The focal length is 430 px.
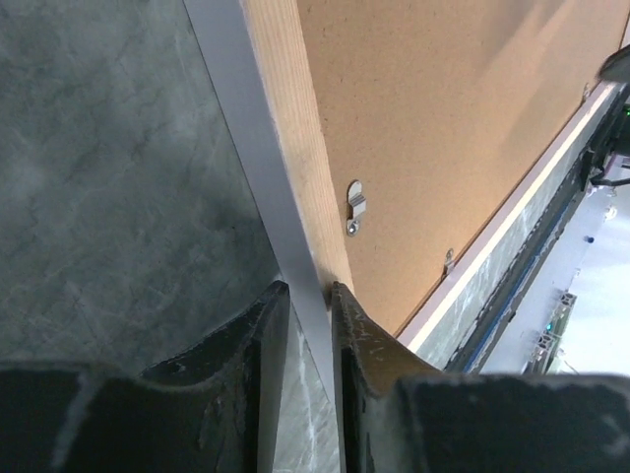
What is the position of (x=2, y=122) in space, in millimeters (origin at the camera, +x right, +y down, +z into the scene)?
(-58, -21, 79)

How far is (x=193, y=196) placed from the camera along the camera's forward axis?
4.58 inches

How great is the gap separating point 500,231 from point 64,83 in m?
0.27

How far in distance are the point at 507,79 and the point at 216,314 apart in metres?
0.19

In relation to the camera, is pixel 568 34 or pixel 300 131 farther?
pixel 568 34

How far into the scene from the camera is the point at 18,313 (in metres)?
0.09

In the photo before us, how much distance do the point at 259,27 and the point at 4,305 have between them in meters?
0.08

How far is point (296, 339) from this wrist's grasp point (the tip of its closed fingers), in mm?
39

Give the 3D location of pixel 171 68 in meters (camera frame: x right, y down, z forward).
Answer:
(-0.033, -0.039, 0.099)

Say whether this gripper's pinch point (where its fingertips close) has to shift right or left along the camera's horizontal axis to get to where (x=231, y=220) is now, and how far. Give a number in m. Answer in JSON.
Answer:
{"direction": "left", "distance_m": 0.023}

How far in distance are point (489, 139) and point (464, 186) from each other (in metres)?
0.03

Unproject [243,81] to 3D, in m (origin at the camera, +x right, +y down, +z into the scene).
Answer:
(-0.017, -0.038, 0.104)

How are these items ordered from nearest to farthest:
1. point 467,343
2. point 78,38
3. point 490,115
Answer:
point 78,38
point 490,115
point 467,343

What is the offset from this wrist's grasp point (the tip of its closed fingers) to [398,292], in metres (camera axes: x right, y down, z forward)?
(0.044, 0.010, 0.064)

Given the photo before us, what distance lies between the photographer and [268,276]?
0.495ft

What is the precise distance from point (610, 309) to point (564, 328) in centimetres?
67.4

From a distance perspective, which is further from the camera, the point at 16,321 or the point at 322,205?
the point at 322,205

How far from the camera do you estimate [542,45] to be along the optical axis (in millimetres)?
245

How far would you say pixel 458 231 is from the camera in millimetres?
246

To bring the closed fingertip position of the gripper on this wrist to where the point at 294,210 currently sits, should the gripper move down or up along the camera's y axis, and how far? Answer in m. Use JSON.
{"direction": "up", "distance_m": 0.026}

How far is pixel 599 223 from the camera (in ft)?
3.09

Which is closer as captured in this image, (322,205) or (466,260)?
(322,205)

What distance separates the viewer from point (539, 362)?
912 millimetres

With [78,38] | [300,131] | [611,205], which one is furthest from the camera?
[611,205]

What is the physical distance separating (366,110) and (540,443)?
5.02 inches

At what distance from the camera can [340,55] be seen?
0.13 meters

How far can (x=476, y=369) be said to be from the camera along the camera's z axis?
1.499 feet
